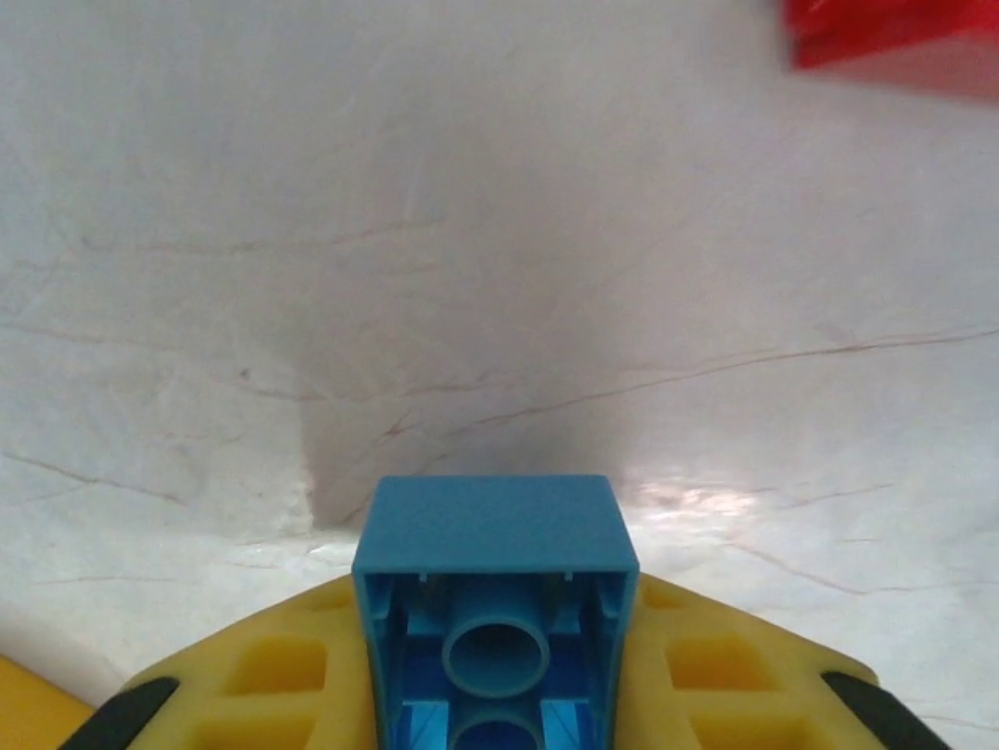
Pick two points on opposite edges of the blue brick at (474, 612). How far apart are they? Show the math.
True size ≈ 3.0 cm
Endpoints: (361, 612), (629, 612)
Size in the image = 629 - 361 = 268 px
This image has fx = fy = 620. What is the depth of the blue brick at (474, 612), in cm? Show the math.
Depth = focal length × true size / size in the image = 620 × 3.0 / 268 = 6.9 cm
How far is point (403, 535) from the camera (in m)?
0.072
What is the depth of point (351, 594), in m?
0.081
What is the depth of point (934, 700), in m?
0.128
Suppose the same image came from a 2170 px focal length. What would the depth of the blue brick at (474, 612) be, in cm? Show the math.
Depth = focal length × true size / size in the image = 2170 × 3.0 / 268 = 24.3 cm
